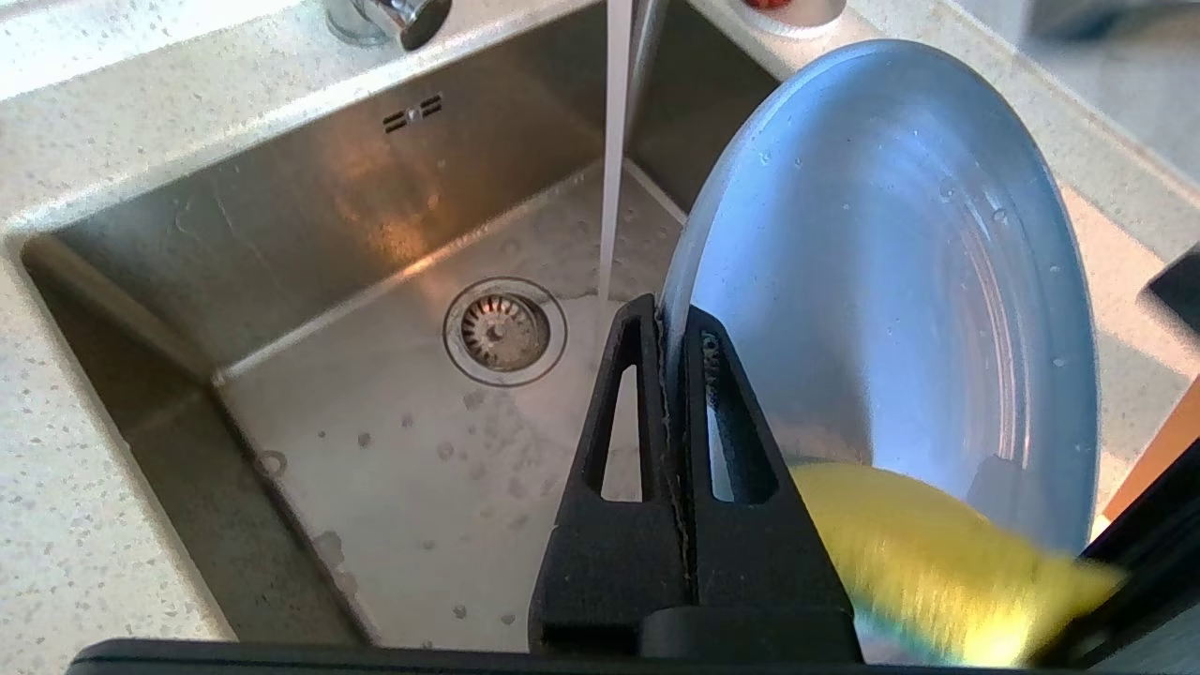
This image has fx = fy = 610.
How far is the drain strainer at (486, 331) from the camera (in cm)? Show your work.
Real span ≈ 12.0 cm
Endpoints: (443, 331), (565, 331)
Apparent span = 565 - 443 = 122 px
Depth = focal length × real span / apparent span = 610 × 12.0 / 122 = 60.0 cm
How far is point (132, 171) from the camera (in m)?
0.380
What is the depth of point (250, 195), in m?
0.438
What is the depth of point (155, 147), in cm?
38.8
